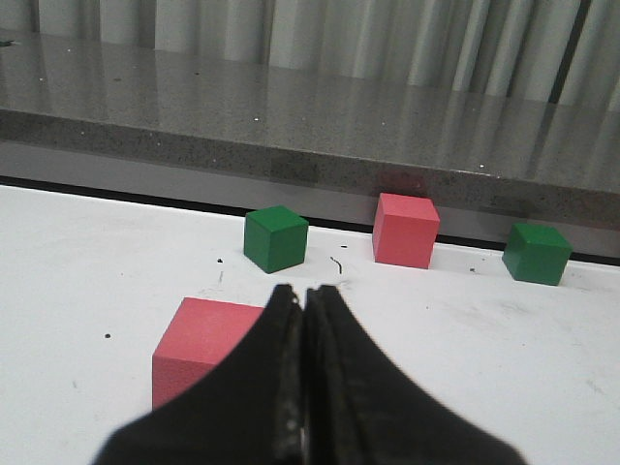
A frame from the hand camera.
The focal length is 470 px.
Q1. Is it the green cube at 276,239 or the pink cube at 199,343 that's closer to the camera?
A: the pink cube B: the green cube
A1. A

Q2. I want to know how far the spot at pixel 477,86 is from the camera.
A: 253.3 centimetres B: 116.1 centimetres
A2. B

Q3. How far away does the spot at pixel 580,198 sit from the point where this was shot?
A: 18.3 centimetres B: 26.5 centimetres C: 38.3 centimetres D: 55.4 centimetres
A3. D

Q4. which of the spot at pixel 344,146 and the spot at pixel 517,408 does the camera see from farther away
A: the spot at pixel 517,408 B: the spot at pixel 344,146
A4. B

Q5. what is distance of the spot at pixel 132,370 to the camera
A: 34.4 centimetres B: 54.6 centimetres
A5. A

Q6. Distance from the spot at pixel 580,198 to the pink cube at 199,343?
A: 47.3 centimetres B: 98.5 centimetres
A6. A

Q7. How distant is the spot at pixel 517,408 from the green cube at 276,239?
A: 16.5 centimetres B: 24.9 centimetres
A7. B

